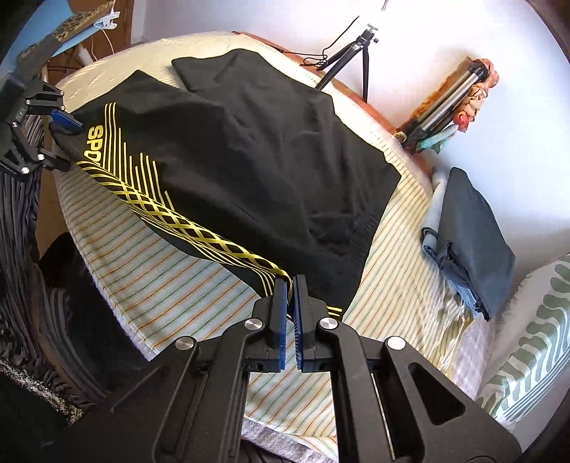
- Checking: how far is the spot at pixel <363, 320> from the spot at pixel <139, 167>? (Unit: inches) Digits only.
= 11.6
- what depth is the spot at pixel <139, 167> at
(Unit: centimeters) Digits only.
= 19.1
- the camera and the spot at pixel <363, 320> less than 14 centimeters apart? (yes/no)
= No.
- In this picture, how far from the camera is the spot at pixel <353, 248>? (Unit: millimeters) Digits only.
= 236
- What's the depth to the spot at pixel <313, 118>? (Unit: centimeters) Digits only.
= 32.2
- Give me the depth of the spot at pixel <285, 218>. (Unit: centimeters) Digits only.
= 22.2
